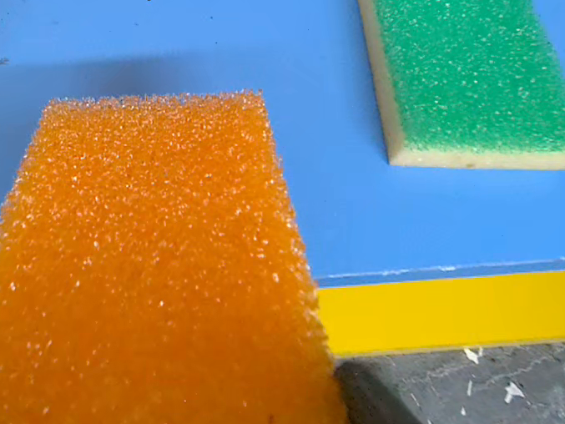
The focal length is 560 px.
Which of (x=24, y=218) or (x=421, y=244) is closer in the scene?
(x=24, y=218)

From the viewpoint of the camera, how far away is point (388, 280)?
23.9 cm

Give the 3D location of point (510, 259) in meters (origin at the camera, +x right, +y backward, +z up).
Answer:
(0.080, -0.246, -0.013)

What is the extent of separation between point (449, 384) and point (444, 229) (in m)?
0.154

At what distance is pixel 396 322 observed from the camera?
1.212ft

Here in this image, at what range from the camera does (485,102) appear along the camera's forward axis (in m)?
0.248

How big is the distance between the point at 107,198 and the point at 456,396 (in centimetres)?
30.2

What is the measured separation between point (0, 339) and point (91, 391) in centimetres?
1.7

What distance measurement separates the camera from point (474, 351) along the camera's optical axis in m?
0.383

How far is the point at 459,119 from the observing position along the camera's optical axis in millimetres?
243

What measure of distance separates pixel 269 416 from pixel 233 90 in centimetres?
18.7

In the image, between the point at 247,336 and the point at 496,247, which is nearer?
the point at 247,336

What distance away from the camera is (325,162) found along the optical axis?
0.816 ft

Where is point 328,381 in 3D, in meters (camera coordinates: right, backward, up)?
(0.005, -0.093, -0.022)

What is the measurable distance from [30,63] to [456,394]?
0.288m

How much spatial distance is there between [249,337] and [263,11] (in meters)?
0.215

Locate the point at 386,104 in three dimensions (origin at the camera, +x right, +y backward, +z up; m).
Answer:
(0.042, -0.254, 0.044)

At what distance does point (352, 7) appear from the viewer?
286 mm

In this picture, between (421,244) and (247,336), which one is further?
(421,244)

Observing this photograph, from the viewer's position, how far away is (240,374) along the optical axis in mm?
90

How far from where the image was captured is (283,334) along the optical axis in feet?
0.313
